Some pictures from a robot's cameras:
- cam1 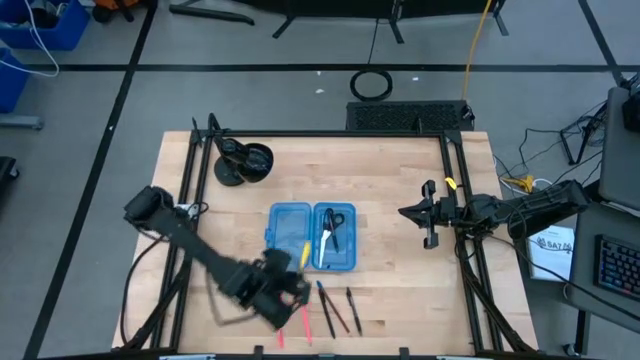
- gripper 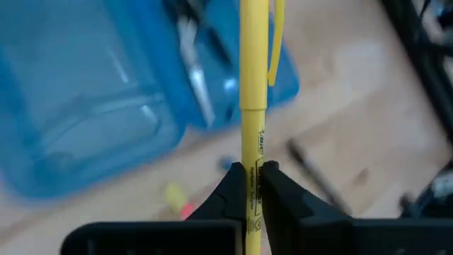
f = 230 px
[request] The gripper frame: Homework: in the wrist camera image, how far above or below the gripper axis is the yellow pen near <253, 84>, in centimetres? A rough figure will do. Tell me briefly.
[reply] 4 centimetres up relative to the gripper axis.
